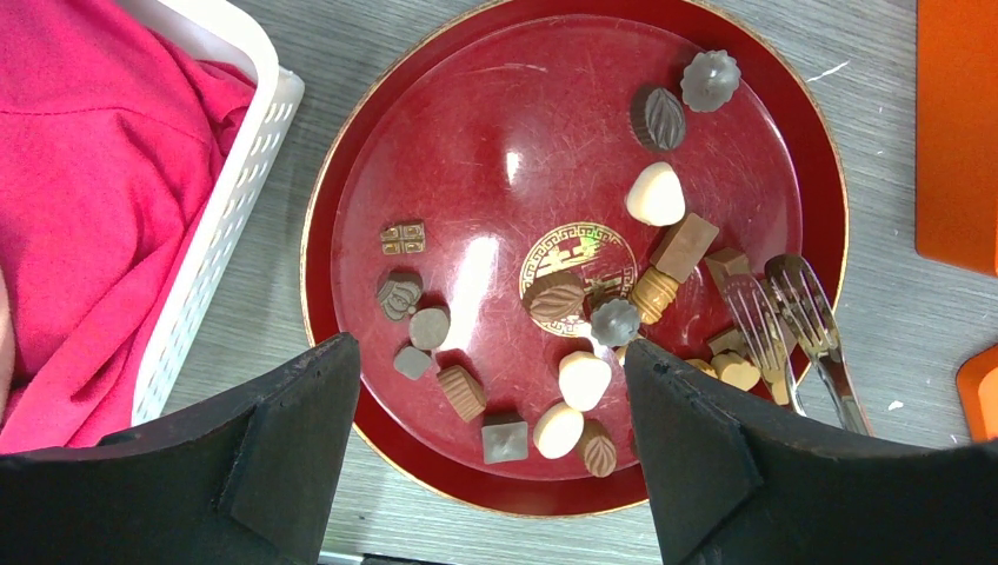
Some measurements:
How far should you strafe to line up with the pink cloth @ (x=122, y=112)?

left 138 mm

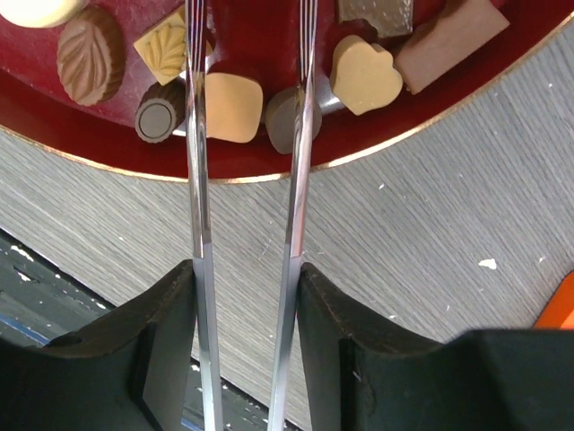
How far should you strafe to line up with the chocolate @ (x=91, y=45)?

left 56 mm

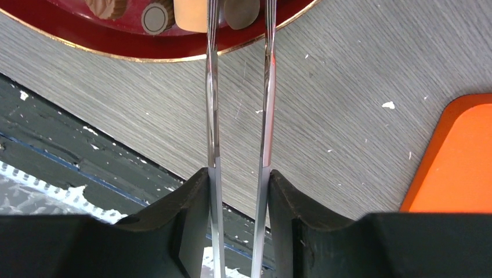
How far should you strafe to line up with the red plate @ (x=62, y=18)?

left 116 mm

